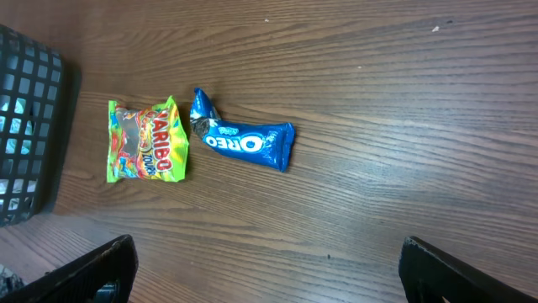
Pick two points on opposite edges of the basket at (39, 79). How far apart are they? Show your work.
Real size ~ 32.6 cm
Opposite edges: (40, 44), (40, 211)
Apparent size = 211 - 44 = 167 px
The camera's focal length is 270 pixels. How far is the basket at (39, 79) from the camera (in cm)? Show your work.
Distance from the camera = focal length * real size / apparent size = 270 * 32.6 / 167 = 52.7 cm
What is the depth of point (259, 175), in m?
0.375
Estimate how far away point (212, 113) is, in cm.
37.9
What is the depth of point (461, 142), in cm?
28.0
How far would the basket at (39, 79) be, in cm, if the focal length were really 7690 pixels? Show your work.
Distance from the camera = focal length * real size / apparent size = 7690 * 32.6 / 167 = 1501.2 cm
